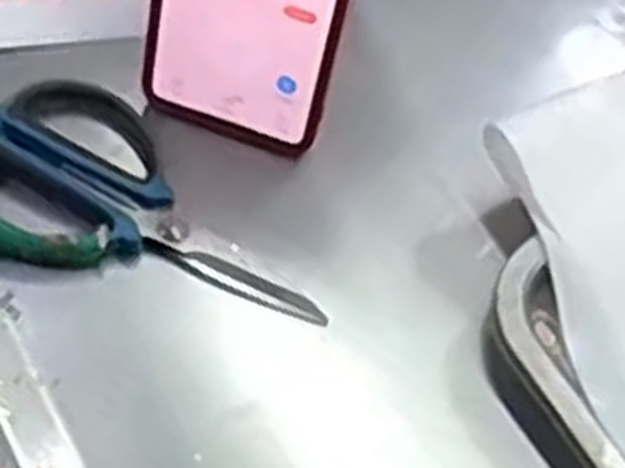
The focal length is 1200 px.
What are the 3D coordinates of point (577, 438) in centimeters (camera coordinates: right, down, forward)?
(9.6, 7.4, 44.8)

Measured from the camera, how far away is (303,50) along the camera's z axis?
1.616ft

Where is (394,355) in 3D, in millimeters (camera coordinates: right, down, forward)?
(33, 49, 487)

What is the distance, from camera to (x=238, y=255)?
497 mm

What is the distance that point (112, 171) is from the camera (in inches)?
19.84

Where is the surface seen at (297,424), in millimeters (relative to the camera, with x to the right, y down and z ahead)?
(-6, 73, 462)

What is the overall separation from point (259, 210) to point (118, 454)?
0.12 m

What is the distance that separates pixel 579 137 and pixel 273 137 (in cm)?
12.9

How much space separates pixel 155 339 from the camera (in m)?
0.47

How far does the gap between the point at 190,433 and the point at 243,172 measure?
12.5 cm

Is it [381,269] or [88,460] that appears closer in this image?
[88,460]

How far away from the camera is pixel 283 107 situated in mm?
511

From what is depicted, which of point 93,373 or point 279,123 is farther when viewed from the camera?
point 279,123

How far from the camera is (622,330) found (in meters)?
0.48

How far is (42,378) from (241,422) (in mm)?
79

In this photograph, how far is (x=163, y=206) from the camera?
1.639 ft

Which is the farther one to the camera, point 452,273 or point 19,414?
point 452,273

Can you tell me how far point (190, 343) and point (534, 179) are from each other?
15.6 centimetres

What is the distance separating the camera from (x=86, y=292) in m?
0.48

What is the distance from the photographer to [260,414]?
461 mm

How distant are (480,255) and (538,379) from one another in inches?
3.03
